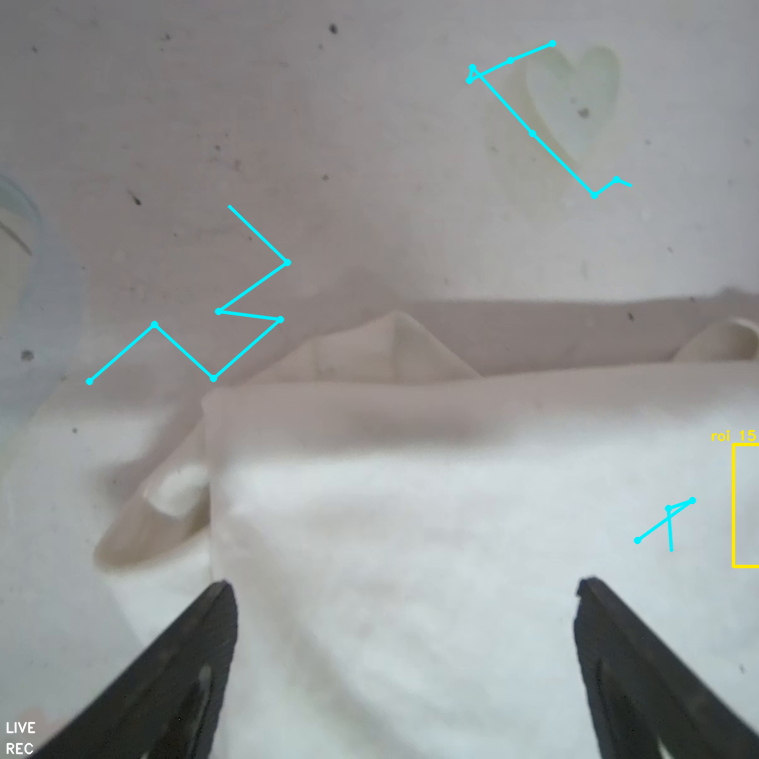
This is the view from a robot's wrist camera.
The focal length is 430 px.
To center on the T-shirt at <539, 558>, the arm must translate right.
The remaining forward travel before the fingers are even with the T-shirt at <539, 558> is 4 centimeters.
